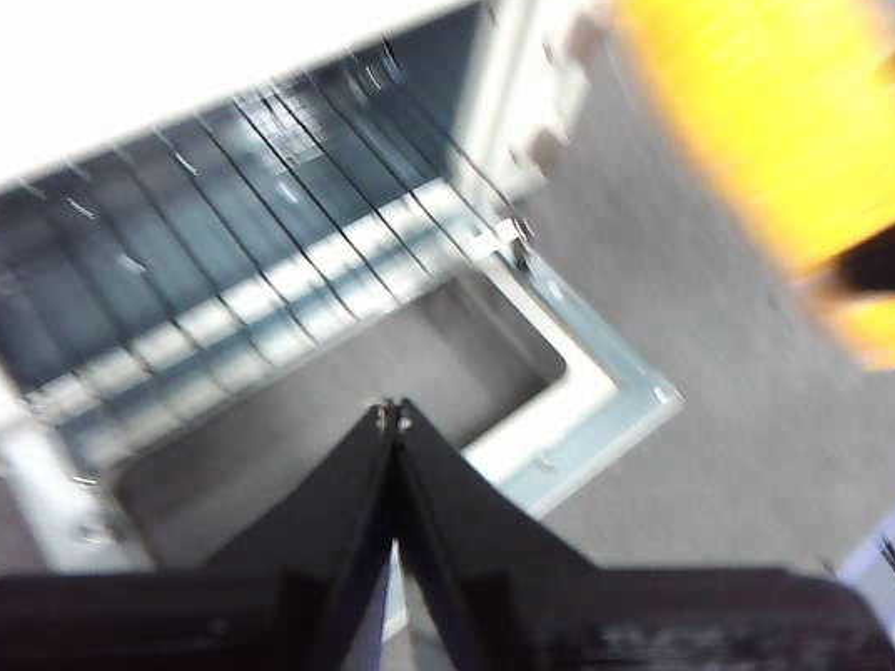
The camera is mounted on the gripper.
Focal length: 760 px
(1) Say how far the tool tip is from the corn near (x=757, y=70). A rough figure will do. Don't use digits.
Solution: Thirteen centimetres.
